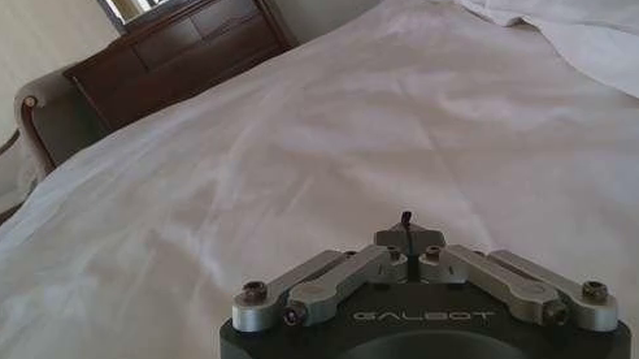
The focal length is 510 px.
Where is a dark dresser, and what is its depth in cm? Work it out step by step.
Position in the image: (226, 30)
Opposite edges: (86, 99), (275, 5)
Apparent size = √((275 − 86)² + (99 − 5)²) = 211 px
Physical size ≈ 117.8 cm
Depth = focal length × physical size / apparent size = 510 × 117.8 / 211 = 284.7 cm
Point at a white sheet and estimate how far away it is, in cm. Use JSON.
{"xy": [443, 115], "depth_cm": 51.9}
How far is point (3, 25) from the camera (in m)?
3.099
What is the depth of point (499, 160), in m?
0.399
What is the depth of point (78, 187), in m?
0.989
